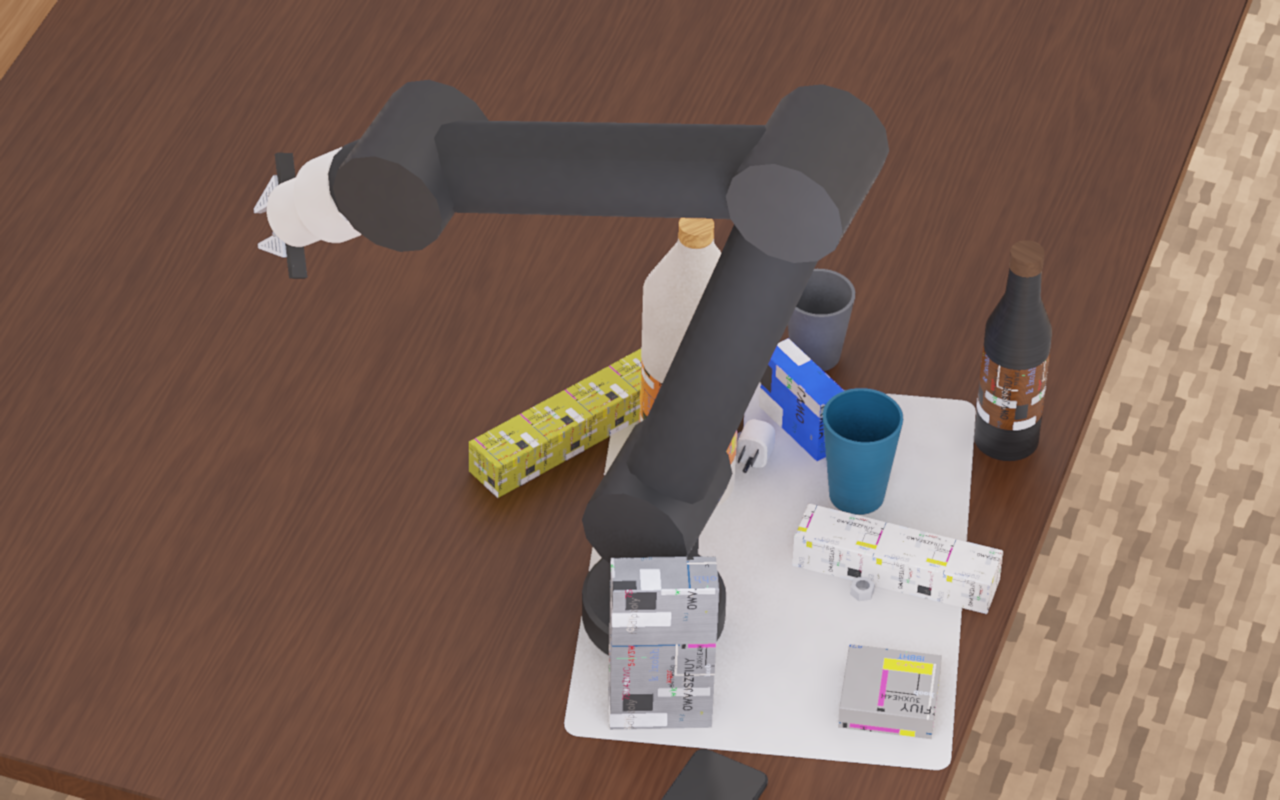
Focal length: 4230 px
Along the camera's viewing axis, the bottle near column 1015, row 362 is 3.79 m out.
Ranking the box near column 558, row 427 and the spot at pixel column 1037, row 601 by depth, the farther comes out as the spot at pixel column 1037, row 601.
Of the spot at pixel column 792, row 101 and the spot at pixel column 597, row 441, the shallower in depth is the spot at pixel column 792, row 101.
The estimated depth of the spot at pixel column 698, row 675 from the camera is 3.58 m.
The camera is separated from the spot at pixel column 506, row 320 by 4.00 m.
